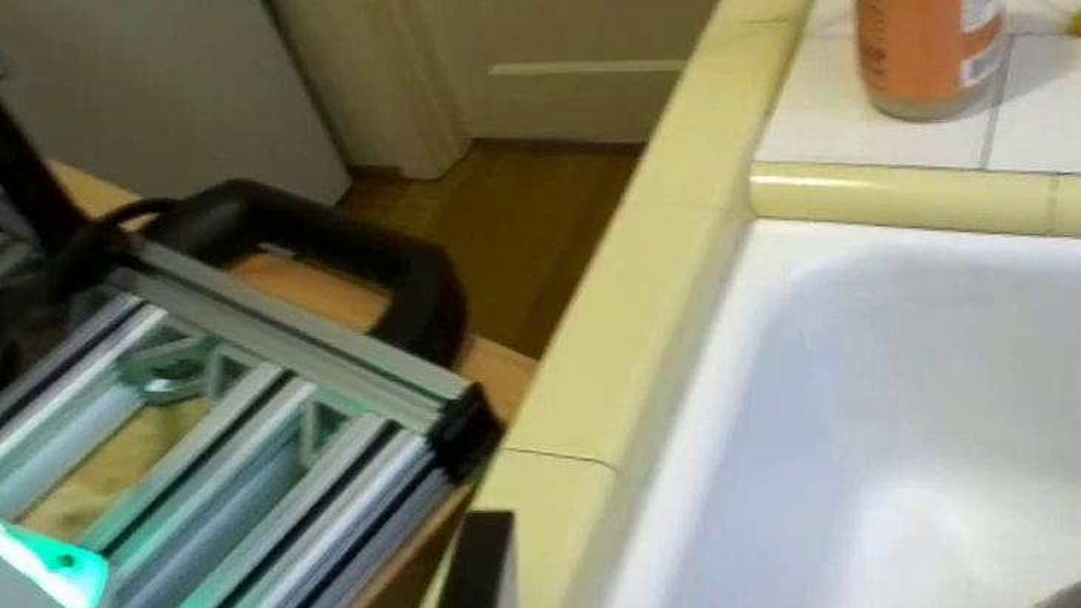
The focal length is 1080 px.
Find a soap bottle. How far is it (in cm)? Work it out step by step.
Position in the image: (917, 42)
Opposite edges: (855, 9), (1003, 9)
Size in the image = 1003 - 855 = 148 px
Real size ≈ 6.4 cm
Distance = focal length · real size / size in the image = 1080 · 6.4 / 148 = 46.7 cm
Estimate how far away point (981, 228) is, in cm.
49.2
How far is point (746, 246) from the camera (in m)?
0.52
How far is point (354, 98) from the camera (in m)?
2.03
